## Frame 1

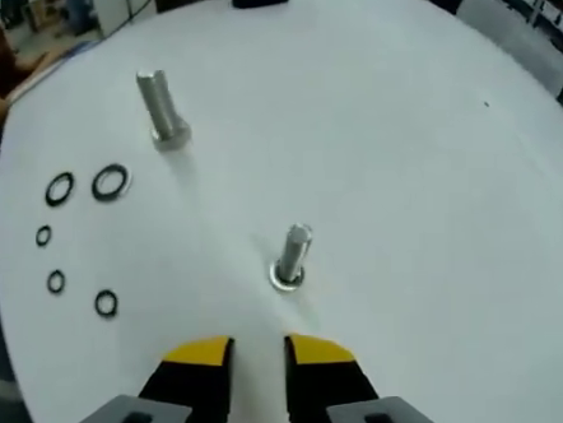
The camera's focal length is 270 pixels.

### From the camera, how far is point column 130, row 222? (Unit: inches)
6 inches.

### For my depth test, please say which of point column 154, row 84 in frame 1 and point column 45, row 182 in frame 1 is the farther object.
Point column 45, row 182 in frame 1.

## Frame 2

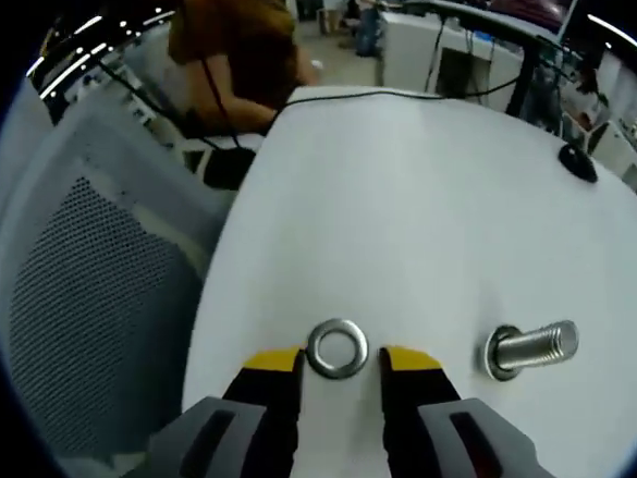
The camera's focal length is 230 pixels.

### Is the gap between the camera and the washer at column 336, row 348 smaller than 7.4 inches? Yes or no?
Yes.

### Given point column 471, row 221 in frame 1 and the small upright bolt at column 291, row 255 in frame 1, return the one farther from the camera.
Point column 471, row 221 in frame 1.

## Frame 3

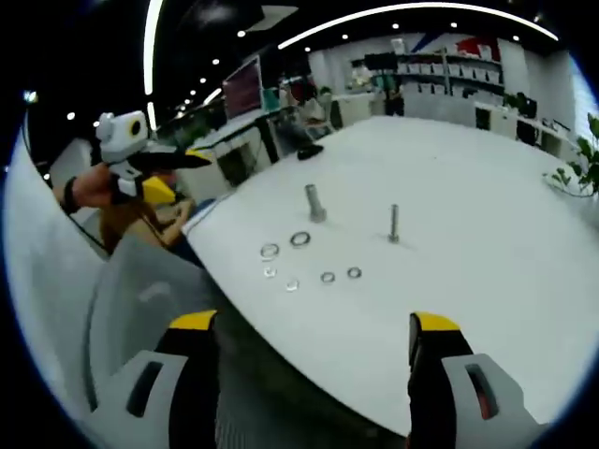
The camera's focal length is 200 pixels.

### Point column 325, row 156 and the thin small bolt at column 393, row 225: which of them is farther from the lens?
Point column 325, row 156.

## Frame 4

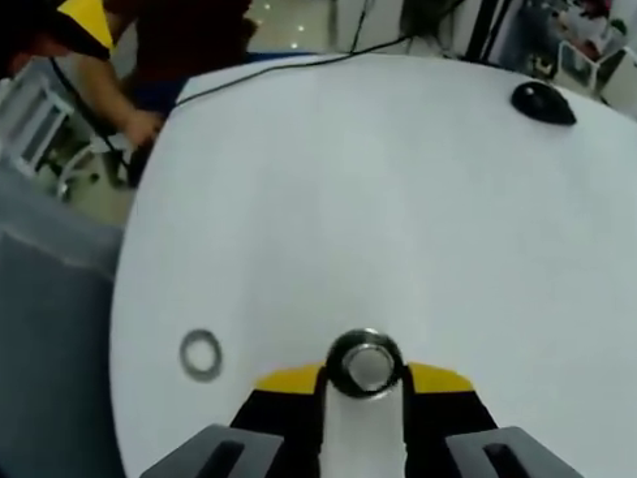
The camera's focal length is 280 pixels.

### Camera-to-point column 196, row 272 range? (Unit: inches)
7 inches.

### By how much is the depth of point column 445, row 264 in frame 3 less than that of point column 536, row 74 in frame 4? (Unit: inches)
35 inches.

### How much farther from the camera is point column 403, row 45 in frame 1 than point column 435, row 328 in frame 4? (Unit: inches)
7 inches.

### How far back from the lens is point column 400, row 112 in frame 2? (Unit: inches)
9 inches.

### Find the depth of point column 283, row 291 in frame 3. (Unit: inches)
10 inches.

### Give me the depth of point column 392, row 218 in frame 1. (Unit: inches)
7 inches.

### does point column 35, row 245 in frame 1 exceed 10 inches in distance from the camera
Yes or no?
No.

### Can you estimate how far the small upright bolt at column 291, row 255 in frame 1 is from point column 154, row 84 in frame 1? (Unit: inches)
5 inches.

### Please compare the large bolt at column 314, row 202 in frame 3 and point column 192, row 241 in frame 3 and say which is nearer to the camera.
The large bolt at column 314, row 202 in frame 3.

